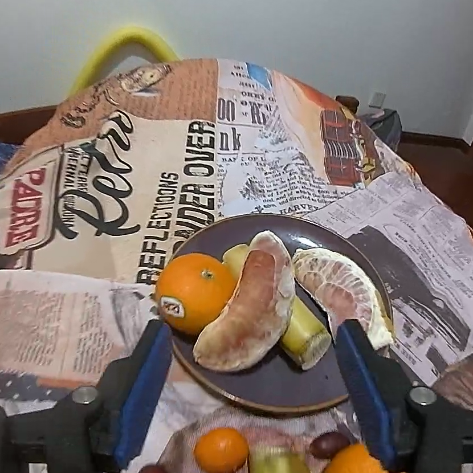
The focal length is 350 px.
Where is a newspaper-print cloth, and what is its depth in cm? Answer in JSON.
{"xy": [155, 152], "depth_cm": 47.5}
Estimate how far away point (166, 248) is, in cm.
32.0
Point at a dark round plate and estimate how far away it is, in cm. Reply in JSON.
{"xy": [275, 386], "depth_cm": 23.8}
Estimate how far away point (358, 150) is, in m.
0.551
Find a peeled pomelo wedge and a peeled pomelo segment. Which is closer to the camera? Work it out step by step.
Peeled pomelo wedge: pixel (329, 275), depth: about 30.1 cm
Peeled pomelo segment: pixel (253, 322), depth: about 23.3 cm
Comparison: 23.3 < 30.1
Answer: peeled pomelo segment
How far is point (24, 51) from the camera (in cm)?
105.2
